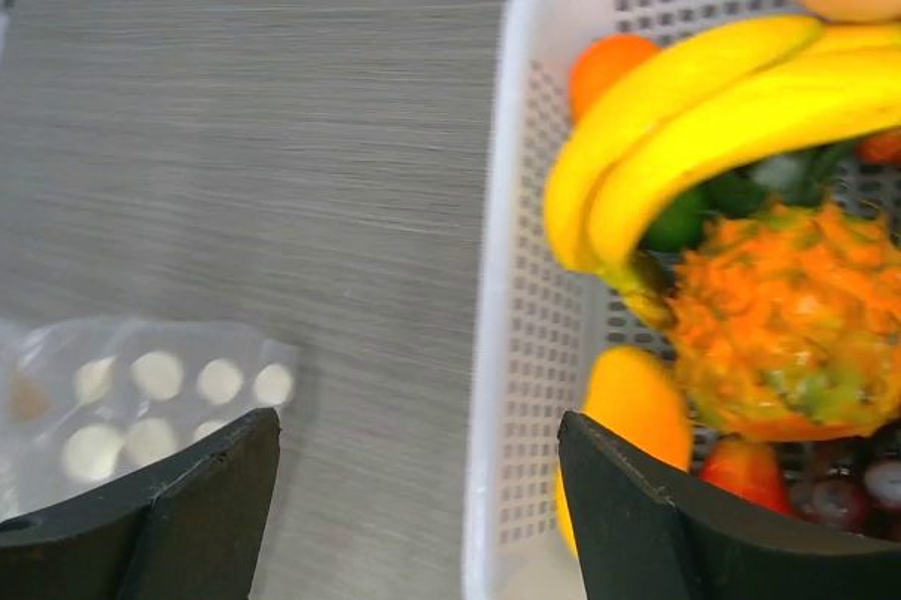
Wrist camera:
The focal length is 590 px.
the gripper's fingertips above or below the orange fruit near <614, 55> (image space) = below
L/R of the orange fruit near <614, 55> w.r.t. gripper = right
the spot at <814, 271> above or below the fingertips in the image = above
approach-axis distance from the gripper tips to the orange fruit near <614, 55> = 23 cm
